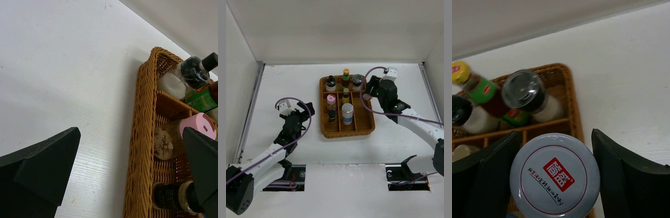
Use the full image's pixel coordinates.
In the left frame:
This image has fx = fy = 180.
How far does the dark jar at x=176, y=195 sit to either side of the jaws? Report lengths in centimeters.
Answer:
right: 5.7 cm
